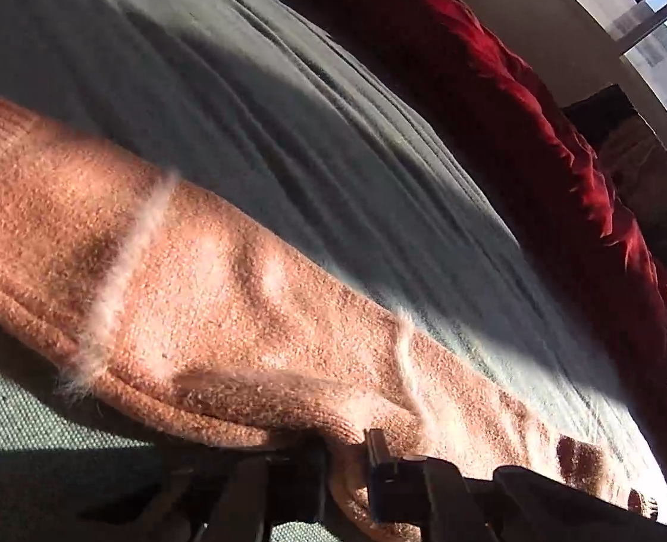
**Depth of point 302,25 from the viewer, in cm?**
Roughly 47.3 cm from the viewpoint.

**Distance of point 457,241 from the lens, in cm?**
Its depth is about 35.8 cm.

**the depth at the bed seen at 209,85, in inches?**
Maybe 10.1 in.

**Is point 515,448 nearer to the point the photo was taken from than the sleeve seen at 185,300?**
No.

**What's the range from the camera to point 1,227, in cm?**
The depth is 11.2 cm.

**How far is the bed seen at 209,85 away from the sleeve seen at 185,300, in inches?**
That's roughly 6.7 in.

